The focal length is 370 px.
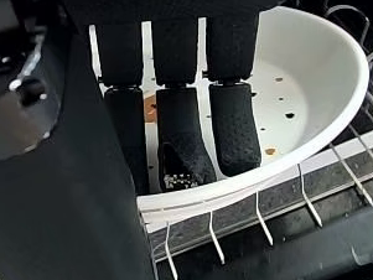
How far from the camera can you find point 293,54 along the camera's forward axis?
193mm

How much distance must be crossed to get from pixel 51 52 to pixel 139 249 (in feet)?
0.178

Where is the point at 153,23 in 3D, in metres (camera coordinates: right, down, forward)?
(-0.012, -0.041, 0.130)

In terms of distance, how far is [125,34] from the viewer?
132 millimetres

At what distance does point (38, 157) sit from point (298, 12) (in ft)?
0.515

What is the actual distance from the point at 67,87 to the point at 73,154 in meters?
0.013

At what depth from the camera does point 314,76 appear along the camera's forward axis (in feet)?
0.612

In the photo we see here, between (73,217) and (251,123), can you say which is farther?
(251,123)

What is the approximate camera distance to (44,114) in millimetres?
60

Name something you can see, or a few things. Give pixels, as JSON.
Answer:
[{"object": "plate", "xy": [318, 83]}]

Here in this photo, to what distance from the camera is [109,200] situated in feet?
0.261

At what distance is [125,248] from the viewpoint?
3.46 inches

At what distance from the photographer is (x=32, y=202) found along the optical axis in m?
0.067

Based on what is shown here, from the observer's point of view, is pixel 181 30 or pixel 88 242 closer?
pixel 88 242

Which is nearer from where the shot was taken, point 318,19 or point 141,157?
point 141,157

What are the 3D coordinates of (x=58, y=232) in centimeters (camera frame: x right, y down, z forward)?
(-2.5, 1.9, 7.3)

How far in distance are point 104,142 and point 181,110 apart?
7.5 cm

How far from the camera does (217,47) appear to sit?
0.466 feet
